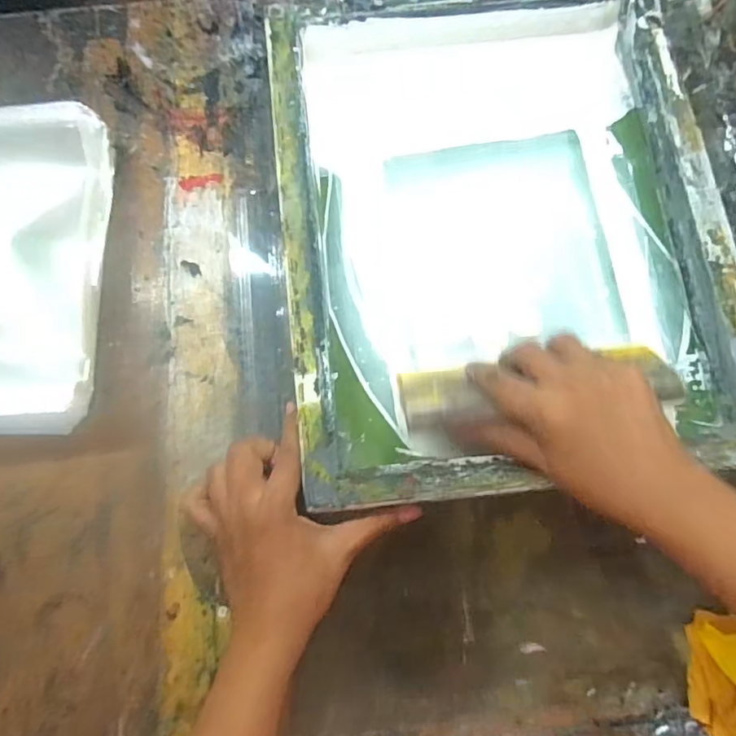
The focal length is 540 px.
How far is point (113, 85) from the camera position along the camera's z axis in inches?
20.92

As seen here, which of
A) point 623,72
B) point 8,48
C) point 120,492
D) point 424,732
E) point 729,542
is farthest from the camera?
point 8,48

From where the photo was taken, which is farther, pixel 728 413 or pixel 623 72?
pixel 623 72

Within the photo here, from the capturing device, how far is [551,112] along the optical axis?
19.10 inches

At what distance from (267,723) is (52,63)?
2.026ft

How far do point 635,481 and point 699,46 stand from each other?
0.45 m

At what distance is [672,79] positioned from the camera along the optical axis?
447 millimetres

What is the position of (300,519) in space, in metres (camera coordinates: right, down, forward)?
(-0.046, 0.104, 0.376)

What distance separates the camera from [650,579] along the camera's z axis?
1.550 ft

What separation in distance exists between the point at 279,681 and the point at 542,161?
18.20 inches

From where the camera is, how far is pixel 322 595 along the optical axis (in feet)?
1.24

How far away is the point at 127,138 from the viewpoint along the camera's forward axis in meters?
0.52

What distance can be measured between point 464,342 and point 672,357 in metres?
0.17

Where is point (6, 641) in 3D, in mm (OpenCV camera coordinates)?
(-268, 203, 417)

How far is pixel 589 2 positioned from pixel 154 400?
1.718ft

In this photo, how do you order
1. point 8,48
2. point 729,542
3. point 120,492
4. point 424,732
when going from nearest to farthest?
point 729,542
point 424,732
point 120,492
point 8,48

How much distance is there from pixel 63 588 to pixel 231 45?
508mm

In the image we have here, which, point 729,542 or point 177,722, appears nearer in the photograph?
point 729,542

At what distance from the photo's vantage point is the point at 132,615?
1.363 ft

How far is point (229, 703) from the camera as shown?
34.3 centimetres

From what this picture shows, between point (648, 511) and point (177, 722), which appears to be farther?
point (177, 722)

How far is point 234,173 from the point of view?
500mm

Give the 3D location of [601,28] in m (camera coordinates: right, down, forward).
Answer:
(0.220, -0.320, 0.494)
